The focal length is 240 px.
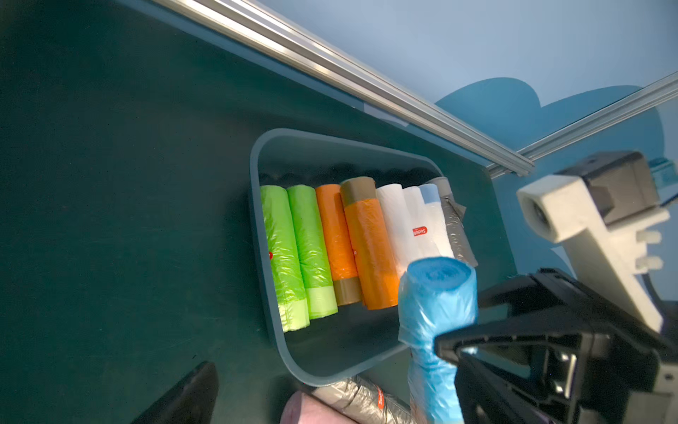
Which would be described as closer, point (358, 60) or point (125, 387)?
point (125, 387)

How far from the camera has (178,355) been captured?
0.706ft

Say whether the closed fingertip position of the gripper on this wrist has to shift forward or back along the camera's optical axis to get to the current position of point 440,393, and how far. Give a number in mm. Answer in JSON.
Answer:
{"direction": "forward", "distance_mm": 64}

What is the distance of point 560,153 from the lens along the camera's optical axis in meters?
0.617

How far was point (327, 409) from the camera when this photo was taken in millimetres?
240

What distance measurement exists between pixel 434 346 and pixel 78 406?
265 mm

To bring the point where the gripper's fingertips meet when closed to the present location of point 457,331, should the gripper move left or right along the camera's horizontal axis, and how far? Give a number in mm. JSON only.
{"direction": "right", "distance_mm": 82}

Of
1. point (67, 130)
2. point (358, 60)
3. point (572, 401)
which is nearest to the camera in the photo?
point (572, 401)

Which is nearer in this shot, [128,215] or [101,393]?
[101,393]

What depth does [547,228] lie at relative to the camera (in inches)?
5.13

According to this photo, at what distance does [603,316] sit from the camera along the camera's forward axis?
0.128 meters

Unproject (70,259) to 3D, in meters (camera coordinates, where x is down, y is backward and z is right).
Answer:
(0.022, -0.193, -0.216)

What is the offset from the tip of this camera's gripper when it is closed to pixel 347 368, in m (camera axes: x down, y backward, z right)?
(0.075, -0.134, 0.013)

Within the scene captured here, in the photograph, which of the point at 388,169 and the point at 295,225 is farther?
the point at 388,169

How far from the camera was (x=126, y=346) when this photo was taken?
198 millimetres

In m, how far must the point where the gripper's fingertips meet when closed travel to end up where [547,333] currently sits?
0.122

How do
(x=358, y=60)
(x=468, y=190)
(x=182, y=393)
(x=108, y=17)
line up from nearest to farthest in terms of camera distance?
1. (x=182, y=393)
2. (x=108, y=17)
3. (x=358, y=60)
4. (x=468, y=190)

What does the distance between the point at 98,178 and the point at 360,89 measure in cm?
33.7

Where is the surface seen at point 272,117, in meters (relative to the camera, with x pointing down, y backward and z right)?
(-0.147, -0.335, -0.088)

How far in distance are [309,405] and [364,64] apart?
1.393ft

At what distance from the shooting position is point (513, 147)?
641mm

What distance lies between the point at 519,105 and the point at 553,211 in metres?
0.523

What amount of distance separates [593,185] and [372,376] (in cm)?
29.6

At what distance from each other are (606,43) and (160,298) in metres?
0.723

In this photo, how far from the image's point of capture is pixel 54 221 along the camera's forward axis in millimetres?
194

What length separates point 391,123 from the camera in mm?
480

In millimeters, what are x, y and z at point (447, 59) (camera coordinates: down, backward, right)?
(-258, -386, 185)
